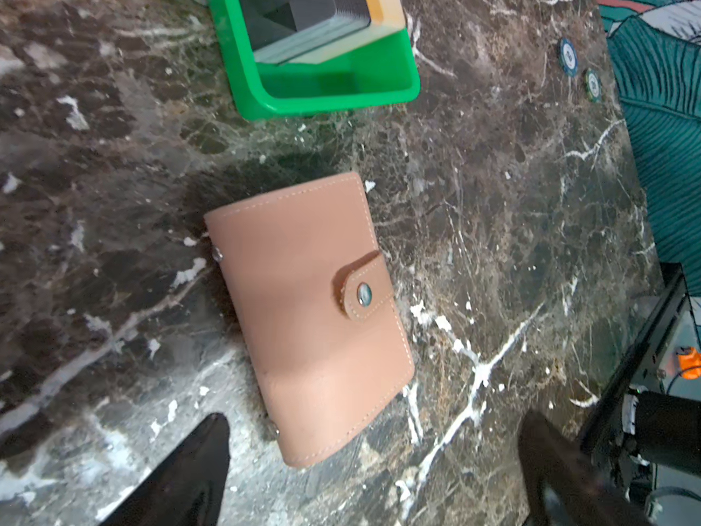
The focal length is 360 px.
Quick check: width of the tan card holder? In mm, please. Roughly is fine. 70
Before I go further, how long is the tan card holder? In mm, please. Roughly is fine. 104
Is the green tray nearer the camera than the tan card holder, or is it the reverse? tan card holder
